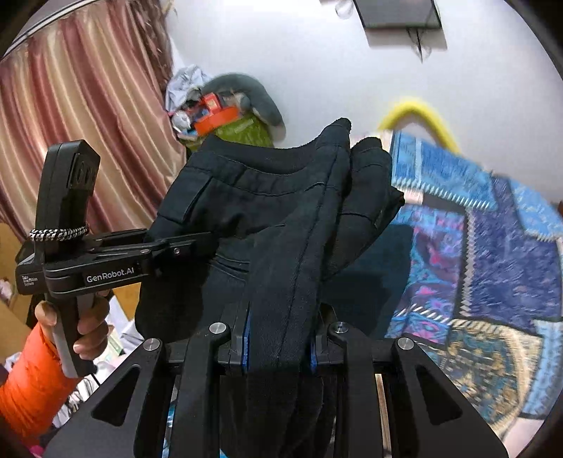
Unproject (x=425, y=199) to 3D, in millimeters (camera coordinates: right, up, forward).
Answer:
(284, 66, 335)

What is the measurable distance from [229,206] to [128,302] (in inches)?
20.58

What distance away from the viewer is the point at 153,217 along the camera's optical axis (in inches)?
56.18

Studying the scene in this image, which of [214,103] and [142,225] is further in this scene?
[142,225]

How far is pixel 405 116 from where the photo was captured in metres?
0.923

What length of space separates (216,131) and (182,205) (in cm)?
124.4

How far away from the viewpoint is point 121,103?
1.078m

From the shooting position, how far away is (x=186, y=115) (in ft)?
4.687

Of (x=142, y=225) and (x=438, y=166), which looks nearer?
(x=438, y=166)

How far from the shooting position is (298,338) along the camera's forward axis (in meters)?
0.076

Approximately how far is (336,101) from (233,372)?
1.398 metres

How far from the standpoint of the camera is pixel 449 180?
0.338m

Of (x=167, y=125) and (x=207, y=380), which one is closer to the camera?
(x=207, y=380)

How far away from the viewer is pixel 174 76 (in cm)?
138.2

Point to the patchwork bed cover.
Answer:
(493, 268)

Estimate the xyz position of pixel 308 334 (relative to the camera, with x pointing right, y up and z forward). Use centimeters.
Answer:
(1.3, -3.9, 7.7)

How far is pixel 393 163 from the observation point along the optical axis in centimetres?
39.8

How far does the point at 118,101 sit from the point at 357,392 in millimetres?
1851
